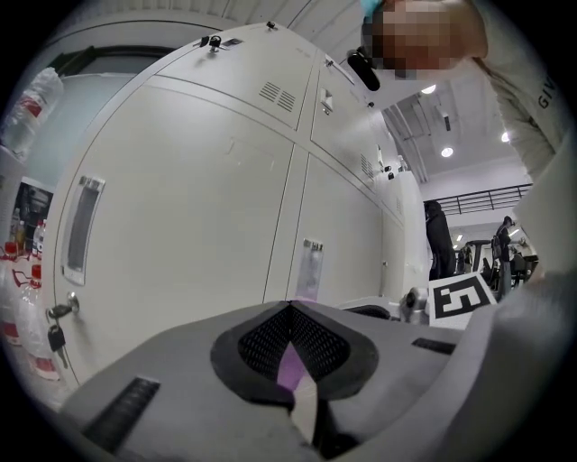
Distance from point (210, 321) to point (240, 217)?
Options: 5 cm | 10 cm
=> 10 cm
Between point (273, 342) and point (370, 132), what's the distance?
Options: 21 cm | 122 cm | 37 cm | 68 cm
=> 68 cm
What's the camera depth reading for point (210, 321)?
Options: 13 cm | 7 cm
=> 7 cm
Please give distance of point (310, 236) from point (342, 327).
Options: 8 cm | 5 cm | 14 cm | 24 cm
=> 14 cm
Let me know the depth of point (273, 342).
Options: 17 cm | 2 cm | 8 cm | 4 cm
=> 8 cm
